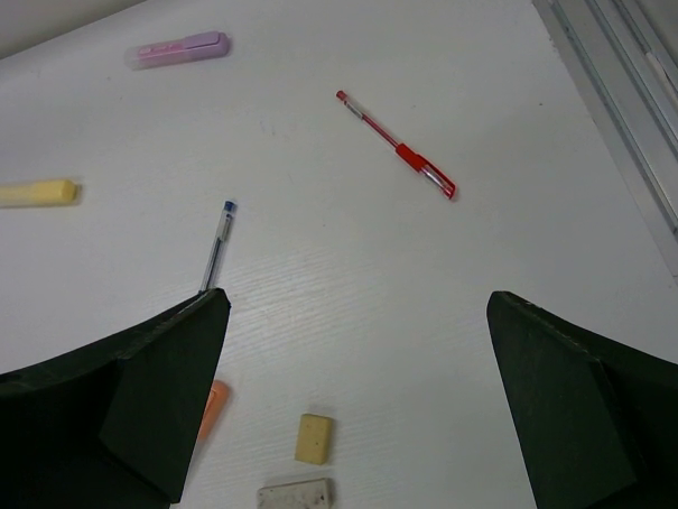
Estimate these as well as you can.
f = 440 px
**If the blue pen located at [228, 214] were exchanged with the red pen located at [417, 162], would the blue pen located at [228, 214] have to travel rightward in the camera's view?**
Yes

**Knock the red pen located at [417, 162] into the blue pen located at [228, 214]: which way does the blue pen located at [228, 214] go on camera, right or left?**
Left

